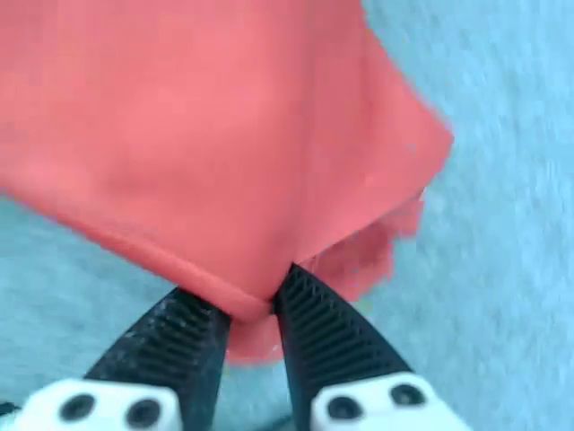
Of point (462, 410) and point (205, 339), the one in front from the camera's view is point (205, 339).
As far as I can tell, point (439, 182) is two hundred seventy-five millimetres from the camera.
The estimated distance from point (545, 295) to point (462, 410) is one hundred eight millimetres.
